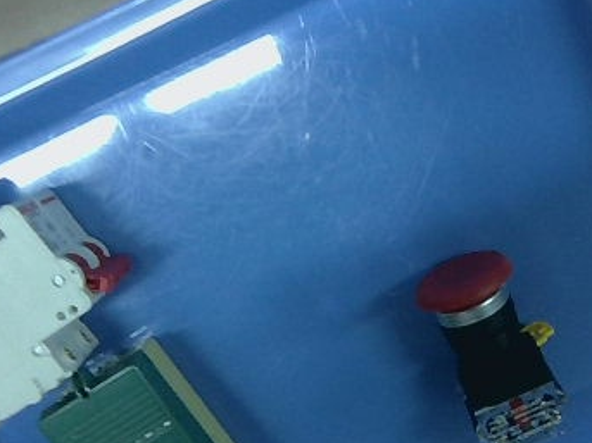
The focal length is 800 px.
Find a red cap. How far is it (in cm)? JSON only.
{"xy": [458, 285], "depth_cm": 29.1}
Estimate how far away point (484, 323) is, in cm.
29.1
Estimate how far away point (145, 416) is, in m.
0.292
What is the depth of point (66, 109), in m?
0.287
